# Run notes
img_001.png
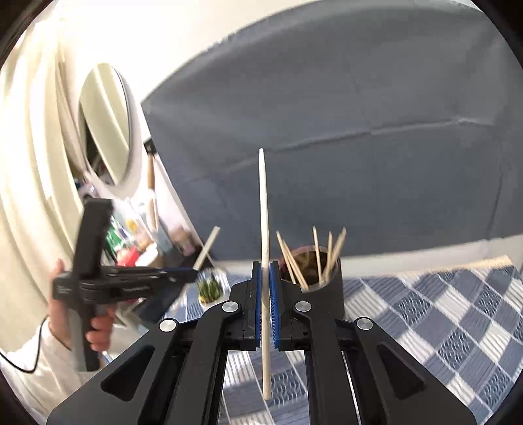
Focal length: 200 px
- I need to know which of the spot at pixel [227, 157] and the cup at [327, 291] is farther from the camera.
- The spot at pixel [227, 157] is deeper.
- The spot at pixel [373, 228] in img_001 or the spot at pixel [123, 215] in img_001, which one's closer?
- The spot at pixel [373, 228] in img_001 is closer.
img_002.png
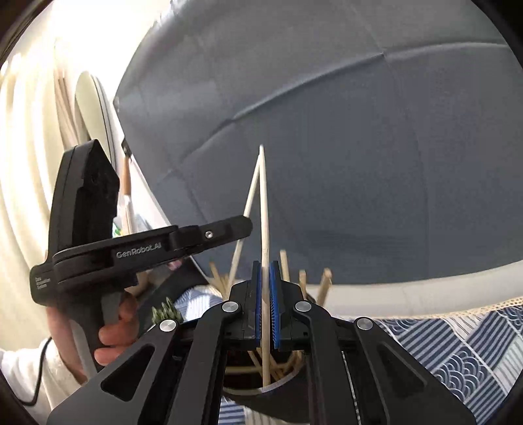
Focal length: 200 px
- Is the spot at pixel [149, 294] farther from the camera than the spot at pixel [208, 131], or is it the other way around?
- The spot at pixel [149, 294], it's more distant.
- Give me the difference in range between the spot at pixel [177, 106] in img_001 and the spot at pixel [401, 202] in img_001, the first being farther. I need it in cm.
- Around 9.6 cm, I think.
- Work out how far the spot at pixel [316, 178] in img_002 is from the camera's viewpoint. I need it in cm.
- 24.0 cm, roughly.
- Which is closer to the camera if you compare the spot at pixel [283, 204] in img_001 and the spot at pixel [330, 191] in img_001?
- The spot at pixel [330, 191] in img_001 is nearer.
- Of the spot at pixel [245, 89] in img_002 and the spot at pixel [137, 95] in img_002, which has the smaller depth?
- I'd say the spot at pixel [245, 89] in img_002.
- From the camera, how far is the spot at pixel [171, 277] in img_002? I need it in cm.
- The spot at pixel [171, 277] in img_002 sits about 52.8 cm away.
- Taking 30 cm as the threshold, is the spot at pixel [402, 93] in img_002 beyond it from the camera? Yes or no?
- No.
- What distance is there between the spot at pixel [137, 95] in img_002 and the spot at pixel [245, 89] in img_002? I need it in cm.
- They're about 30.8 cm apart.
